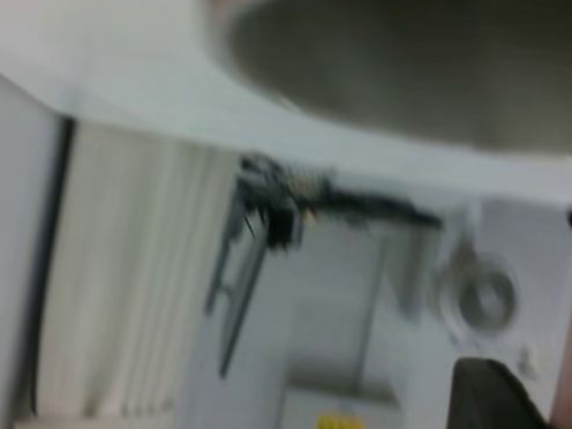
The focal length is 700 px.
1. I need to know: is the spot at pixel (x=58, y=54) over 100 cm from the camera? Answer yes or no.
No
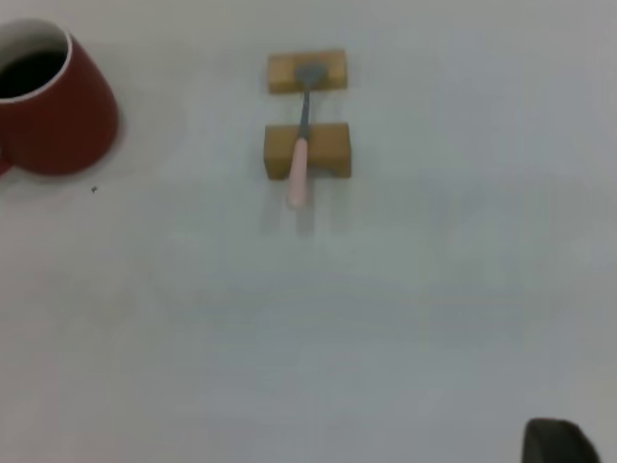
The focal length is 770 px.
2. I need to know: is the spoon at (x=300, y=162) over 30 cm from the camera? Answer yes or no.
Yes
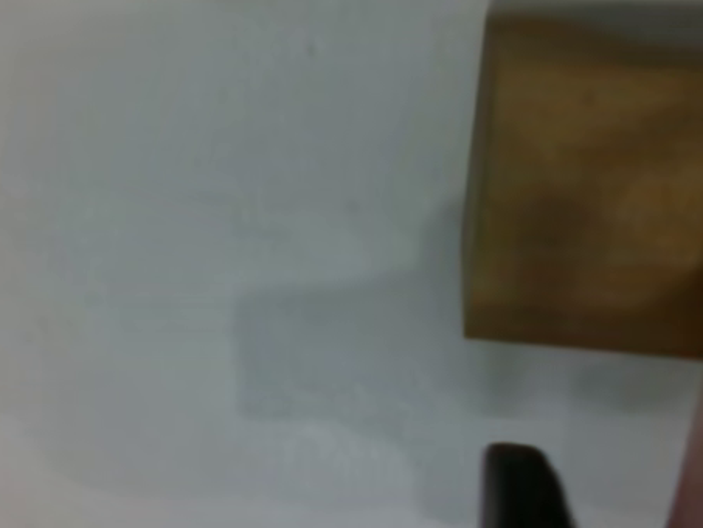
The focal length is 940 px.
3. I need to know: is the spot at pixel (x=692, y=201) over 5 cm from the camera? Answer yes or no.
Yes
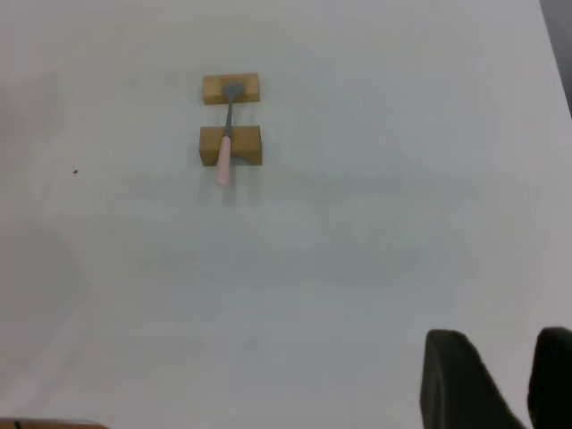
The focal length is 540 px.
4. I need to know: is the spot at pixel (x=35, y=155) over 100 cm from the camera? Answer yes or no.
No
